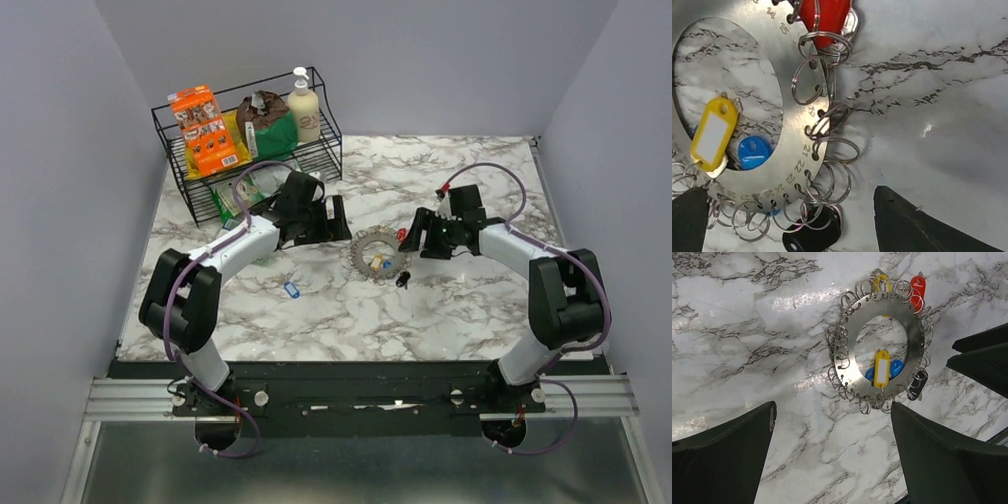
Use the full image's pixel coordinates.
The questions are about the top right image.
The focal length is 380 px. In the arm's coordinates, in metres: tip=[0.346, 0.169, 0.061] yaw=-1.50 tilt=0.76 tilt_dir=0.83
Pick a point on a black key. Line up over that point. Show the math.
Black key: pixel (810, 243)
Where the gripper would land: (845, 155)
Gap right in the image ≈ -0.015 m
Gap up in the image ≈ -0.051 m
Image right, in the arm's axes = (cos(yaw), sin(yaw)) = (cos(-1.50), sin(-1.50)) = (0.071, -0.997)
Image up, in the arm's axes = (-sin(yaw), cos(yaw)) = (0.997, 0.071)
Move = gap right · image right + gap up · image up = -0.015 · (0.071, -0.997) + (-0.051) · (0.997, 0.071) = (-0.052, 0.011) m
New position = tip + move = (0.346, 0.169) + (-0.052, 0.011) = (0.294, 0.180) m
Distance to move = √((-0.052)² + 0.011²) = 0.053 m
Already lined up (within 0.02 m)? 0.053 ≥ 0.02, so no
